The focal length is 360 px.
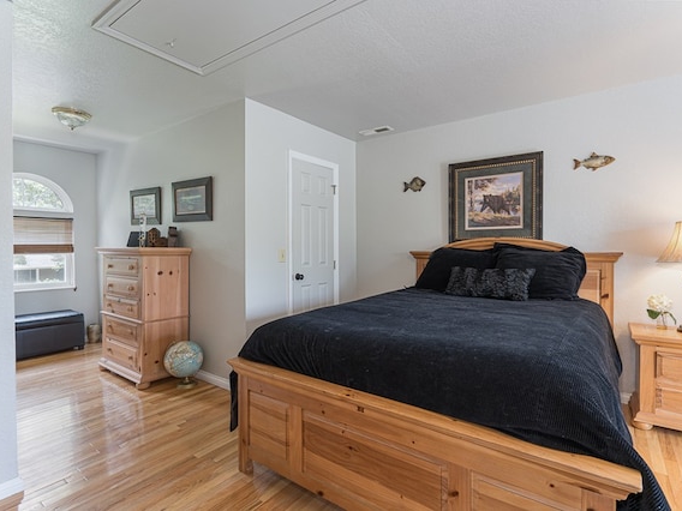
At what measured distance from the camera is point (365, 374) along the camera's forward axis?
4.96ft

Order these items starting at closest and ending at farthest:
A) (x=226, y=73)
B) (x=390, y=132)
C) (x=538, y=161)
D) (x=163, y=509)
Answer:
(x=163, y=509), (x=226, y=73), (x=538, y=161), (x=390, y=132)

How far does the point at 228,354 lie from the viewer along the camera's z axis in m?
3.21

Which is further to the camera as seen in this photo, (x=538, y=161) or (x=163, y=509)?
(x=538, y=161)

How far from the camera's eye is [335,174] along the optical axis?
406 centimetres

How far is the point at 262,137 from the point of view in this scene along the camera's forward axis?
10.5ft

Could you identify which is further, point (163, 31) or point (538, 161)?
point (538, 161)

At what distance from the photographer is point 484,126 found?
11.2 ft

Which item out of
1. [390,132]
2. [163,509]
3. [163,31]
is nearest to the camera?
[163,509]

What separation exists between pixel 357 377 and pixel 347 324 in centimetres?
30

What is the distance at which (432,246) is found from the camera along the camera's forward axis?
3.73 meters

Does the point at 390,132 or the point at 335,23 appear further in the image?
the point at 390,132

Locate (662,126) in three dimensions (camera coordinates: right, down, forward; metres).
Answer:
(2.42, -0.97, 2.63)

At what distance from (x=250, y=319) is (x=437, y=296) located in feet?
5.19

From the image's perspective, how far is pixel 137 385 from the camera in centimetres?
319

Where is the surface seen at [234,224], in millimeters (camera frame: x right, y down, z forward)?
(-926, -267, 3142)

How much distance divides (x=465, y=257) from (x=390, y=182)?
1.34 m

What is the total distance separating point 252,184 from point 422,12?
183 centimetres

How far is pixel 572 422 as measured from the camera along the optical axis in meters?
1.08

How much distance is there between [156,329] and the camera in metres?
3.30

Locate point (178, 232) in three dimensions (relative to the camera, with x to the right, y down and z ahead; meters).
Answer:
(-1.66, -0.24, 3.69)

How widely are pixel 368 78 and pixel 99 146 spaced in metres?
3.84

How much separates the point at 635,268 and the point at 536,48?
6.06ft
